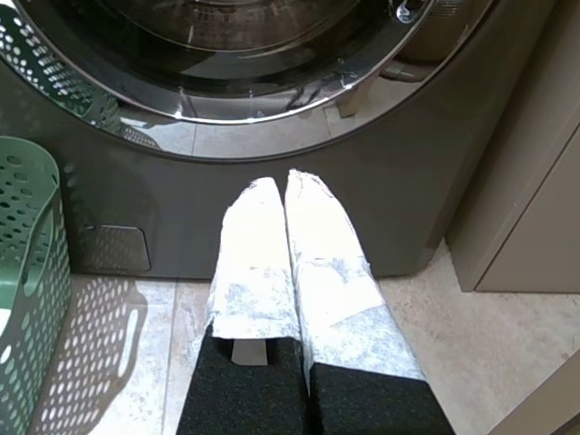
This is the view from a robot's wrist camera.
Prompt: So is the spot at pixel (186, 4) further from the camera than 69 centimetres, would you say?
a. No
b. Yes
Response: a.

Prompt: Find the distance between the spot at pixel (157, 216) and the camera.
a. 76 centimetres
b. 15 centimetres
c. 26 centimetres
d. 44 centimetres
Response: a.

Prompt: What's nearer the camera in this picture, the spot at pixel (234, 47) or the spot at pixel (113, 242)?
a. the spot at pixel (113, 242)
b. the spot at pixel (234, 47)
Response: b.

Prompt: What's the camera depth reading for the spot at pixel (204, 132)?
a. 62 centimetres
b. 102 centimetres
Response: a.

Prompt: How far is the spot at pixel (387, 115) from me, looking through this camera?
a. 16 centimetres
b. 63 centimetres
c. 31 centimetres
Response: b.

